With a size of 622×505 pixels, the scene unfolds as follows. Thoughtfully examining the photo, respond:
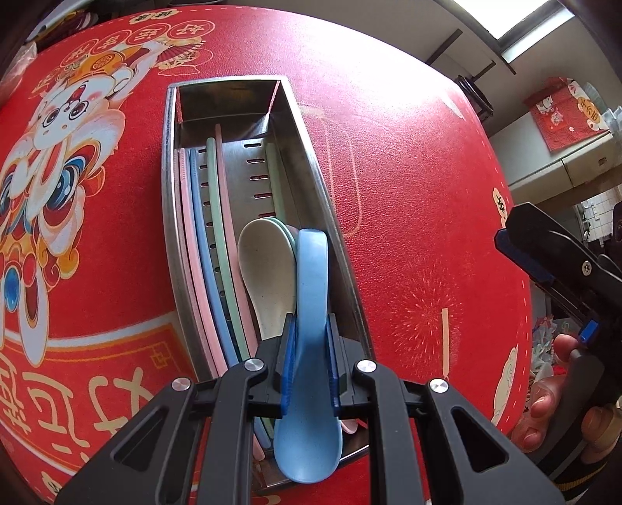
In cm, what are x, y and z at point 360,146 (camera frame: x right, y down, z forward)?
(5.1, -11.2, 21.6)

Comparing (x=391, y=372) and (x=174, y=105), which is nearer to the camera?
(x=391, y=372)

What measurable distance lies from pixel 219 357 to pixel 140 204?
0.392 feet

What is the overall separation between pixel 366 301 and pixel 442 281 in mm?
98

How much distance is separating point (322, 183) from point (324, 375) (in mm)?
109

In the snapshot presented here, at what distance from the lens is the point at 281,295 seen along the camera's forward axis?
5.37 inches

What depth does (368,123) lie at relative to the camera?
0.756 feet

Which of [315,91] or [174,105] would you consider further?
[315,91]

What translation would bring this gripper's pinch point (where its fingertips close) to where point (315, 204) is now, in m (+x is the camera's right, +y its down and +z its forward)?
(0.004, -0.068, 0.014)

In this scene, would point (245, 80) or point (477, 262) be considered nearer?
point (245, 80)

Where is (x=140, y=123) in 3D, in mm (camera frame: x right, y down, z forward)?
(-149, -120, 147)

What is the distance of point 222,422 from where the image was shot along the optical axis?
0.051 m

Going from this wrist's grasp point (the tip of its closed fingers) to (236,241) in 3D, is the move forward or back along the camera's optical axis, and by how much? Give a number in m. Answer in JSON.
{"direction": "forward", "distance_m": 0.026}

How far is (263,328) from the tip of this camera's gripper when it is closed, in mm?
30

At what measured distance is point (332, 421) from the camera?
10.1 centimetres

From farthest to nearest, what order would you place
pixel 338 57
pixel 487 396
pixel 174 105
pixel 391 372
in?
pixel 338 57
pixel 487 396
pixel 174 105
pixel 391 372

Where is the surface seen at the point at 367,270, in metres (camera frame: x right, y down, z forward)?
(0.046, 0.010, 0.186)

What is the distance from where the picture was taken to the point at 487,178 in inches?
12.33

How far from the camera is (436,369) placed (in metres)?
0.191

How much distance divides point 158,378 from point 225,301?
72 mm

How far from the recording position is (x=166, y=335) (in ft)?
0.421

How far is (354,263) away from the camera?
0.604 ft

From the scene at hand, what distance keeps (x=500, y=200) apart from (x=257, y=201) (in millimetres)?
410

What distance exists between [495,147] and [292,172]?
187.3 cm

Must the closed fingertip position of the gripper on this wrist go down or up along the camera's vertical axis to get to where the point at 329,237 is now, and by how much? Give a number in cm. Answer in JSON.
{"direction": "up", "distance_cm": 4.6}

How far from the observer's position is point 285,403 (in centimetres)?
6.8

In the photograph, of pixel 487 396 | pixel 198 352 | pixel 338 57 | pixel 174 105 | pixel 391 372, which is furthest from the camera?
pixel 338 57
